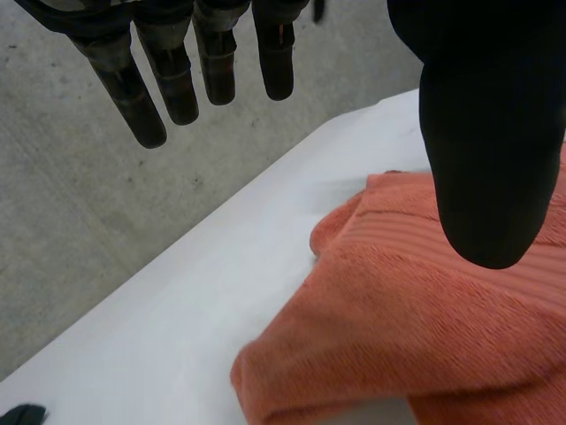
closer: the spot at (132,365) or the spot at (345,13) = the spot at (132,365)
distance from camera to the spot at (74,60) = 0.613 m
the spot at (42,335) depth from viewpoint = 0.589 m
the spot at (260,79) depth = 0.847 m
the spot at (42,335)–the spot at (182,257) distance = 0.269 m
